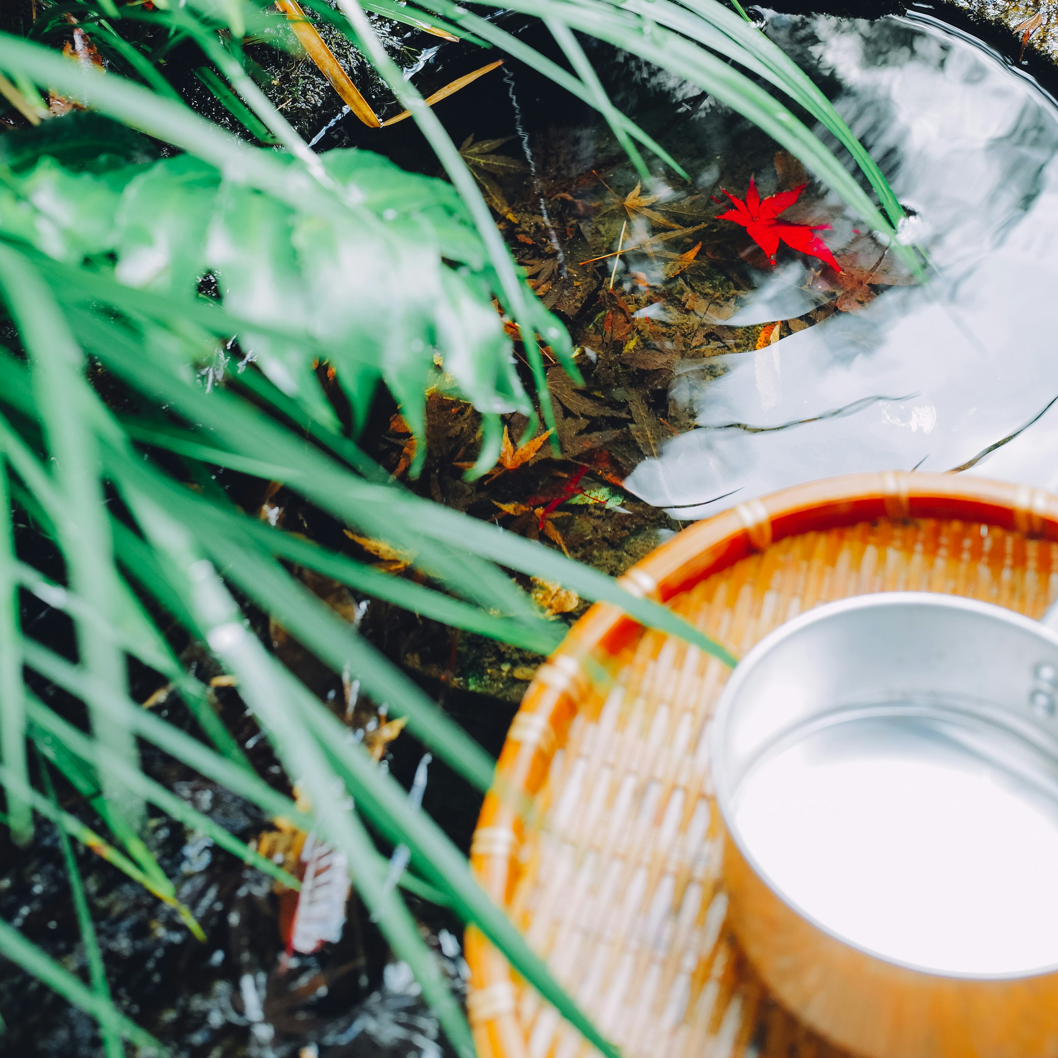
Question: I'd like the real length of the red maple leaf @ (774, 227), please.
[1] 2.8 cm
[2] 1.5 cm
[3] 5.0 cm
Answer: [3]

